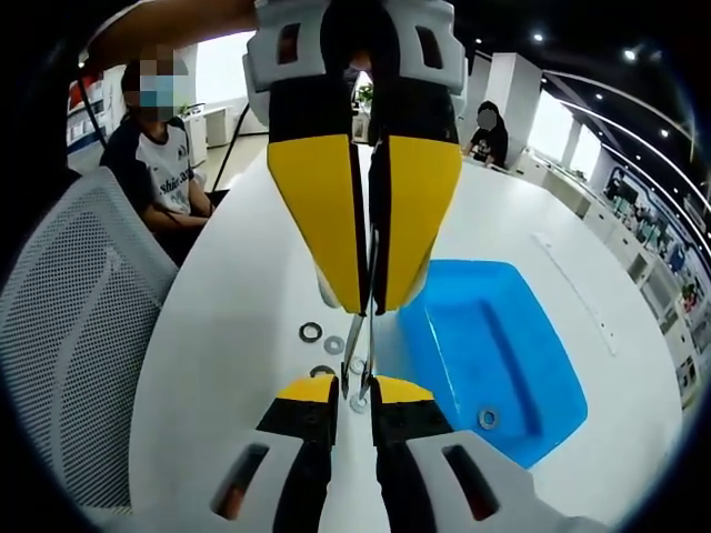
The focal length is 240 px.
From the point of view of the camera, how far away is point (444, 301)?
0.692ft

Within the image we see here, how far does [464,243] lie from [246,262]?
282 mm

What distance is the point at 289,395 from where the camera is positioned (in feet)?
0.265

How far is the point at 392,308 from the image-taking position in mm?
64

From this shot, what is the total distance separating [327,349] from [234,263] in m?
0.138

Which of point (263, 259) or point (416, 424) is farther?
point (263, 259)

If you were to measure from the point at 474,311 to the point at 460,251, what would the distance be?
104mm

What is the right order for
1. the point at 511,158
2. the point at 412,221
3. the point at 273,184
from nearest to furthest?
the point at 412,221, the point at 273,184, the point at 511,158

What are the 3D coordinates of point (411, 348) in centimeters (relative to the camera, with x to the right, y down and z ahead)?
(4.1, 5.9, 17.2)

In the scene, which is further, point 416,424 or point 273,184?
point 273,184

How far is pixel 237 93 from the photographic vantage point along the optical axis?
2.904 m

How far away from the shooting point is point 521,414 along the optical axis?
0.134 meters

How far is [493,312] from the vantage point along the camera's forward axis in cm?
21.1

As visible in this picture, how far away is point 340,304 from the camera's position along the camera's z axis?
0.205ft

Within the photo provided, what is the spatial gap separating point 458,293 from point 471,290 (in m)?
0.015

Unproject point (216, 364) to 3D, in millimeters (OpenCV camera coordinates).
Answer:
(-108, 71, 146)

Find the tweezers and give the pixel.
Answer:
(354, 337)

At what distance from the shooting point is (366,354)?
0.172 m
